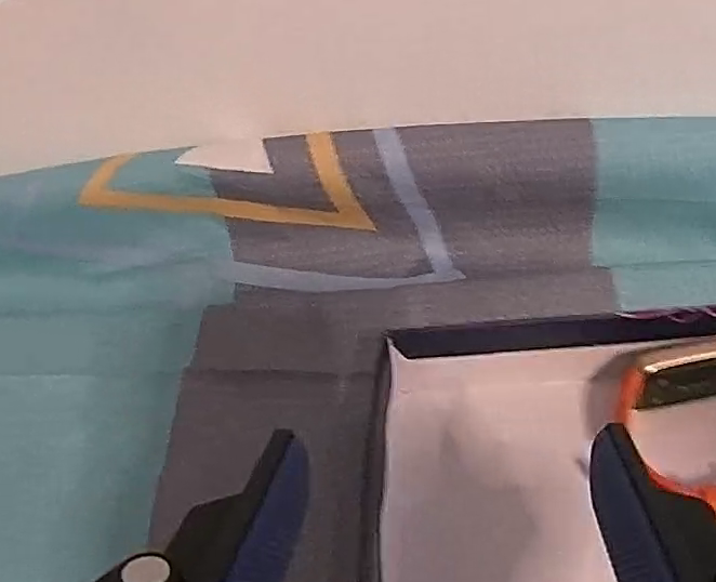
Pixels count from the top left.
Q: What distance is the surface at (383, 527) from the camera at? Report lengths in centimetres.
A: Roughly 19.3cm from the viewpoint.
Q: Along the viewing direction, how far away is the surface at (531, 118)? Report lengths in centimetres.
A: Roughly 27.7cm.
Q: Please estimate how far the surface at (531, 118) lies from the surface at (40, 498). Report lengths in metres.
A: It's about 0.254m.
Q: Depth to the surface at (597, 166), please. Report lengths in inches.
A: That's 10.4in.
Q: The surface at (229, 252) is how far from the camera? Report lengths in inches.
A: The depth is 12.4in.
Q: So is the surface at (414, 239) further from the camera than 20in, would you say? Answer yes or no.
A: No.
